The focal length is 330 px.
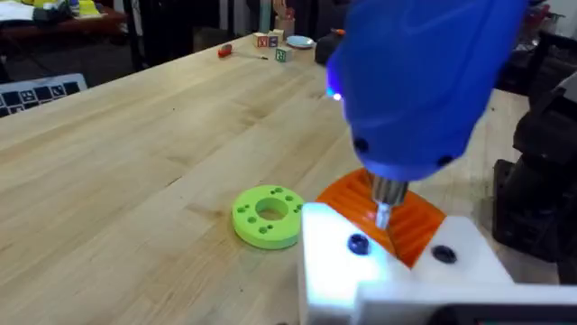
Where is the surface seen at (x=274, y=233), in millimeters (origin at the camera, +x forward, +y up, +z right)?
(349, -72, -12)

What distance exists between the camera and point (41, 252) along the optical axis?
0.32 meters

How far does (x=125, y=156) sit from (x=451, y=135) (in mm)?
457

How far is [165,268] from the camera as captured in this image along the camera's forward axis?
32.4cm

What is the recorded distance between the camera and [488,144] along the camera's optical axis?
0.60 meters

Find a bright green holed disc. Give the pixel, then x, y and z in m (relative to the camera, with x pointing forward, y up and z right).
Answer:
[268, 215], at (0.390, -0.059, -0.021)

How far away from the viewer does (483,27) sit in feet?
0.24

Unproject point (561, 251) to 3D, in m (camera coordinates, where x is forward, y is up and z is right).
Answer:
(0.387, -0.101, 0.324)

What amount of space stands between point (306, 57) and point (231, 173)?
54.7cm

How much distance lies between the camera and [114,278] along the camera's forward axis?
0.31 metres

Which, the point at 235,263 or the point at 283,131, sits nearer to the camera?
the point at 235,263

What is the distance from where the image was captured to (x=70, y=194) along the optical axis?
39.1 cm

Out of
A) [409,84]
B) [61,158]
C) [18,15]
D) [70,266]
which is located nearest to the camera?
[409,84]

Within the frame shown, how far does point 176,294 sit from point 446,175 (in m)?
0.42

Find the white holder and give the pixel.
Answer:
(397, 272)

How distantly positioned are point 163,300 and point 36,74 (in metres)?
3.06

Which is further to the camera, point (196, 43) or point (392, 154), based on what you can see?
point (196, 43)

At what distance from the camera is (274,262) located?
0.34m

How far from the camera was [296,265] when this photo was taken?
1.121 ft
